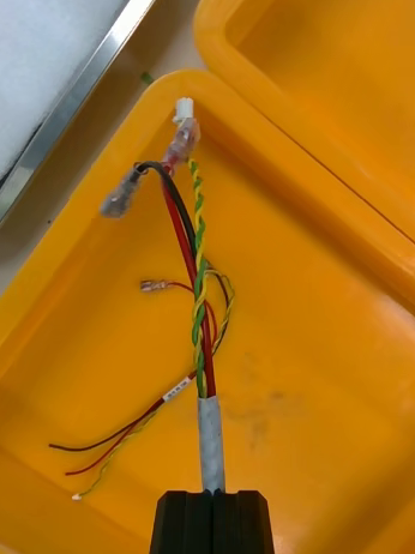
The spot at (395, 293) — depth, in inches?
12.5 in
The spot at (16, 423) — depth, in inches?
13.3 in
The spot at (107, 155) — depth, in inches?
9.4 in
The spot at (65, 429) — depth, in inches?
13.3 in
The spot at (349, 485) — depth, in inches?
13.8 in
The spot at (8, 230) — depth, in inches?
12.3 in
